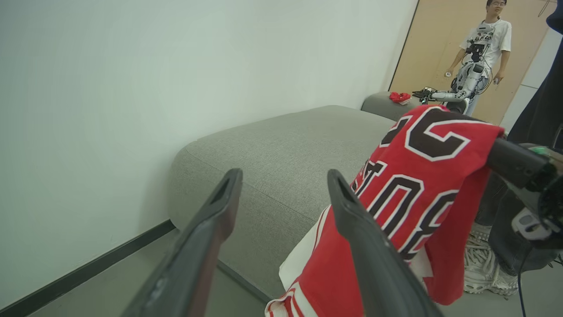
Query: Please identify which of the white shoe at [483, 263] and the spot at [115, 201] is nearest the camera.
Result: The closer one is the spot at [115, 201].
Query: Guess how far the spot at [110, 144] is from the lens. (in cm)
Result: Estimated at 43.6 cm.
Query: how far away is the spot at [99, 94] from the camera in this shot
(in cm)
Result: 38.8 cm or so.
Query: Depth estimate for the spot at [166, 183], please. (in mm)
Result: Approximately 592 mm.
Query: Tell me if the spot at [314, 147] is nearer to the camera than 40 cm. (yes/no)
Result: No
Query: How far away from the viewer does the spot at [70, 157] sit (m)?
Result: Looks like 0.385 m.
